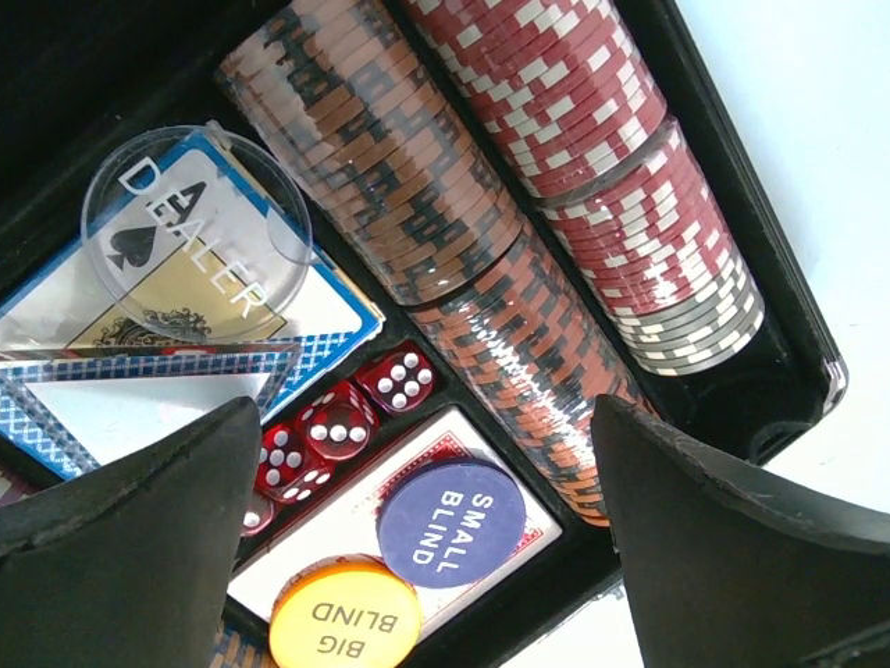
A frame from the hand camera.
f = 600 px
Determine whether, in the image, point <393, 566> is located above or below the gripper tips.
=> below
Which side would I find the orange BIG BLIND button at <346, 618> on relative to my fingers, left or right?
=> left
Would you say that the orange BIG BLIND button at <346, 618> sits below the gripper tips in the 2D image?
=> yes
